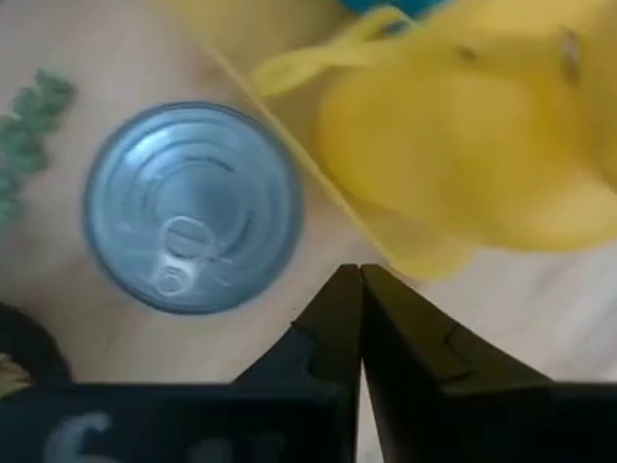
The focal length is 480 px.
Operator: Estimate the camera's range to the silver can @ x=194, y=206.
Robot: about 7.5 inches
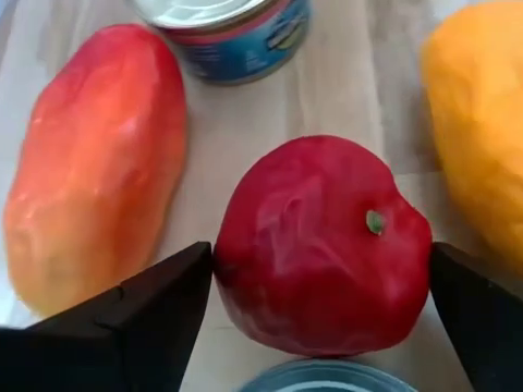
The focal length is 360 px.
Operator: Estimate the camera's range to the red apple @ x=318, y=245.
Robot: about 3.4 inches
